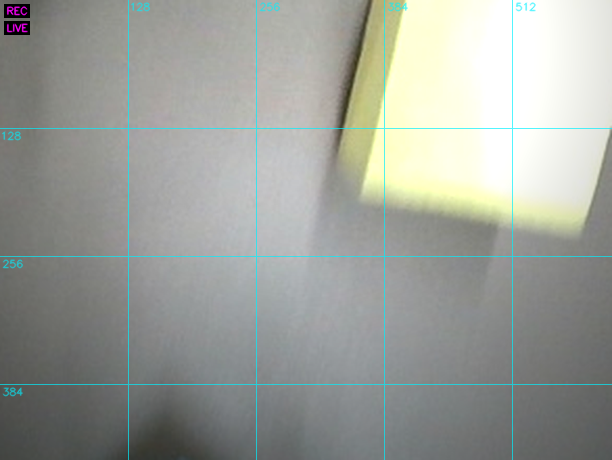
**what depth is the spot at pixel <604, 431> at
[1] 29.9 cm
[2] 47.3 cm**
1

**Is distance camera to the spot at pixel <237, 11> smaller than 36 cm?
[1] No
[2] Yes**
2

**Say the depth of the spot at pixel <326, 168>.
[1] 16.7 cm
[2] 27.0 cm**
2

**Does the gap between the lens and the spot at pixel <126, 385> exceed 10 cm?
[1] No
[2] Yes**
2

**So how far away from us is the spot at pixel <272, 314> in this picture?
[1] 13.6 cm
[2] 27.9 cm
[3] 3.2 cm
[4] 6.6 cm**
2

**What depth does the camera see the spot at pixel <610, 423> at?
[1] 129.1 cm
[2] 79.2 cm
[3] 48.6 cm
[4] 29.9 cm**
4

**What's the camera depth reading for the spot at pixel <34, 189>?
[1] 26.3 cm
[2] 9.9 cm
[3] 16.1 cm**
1

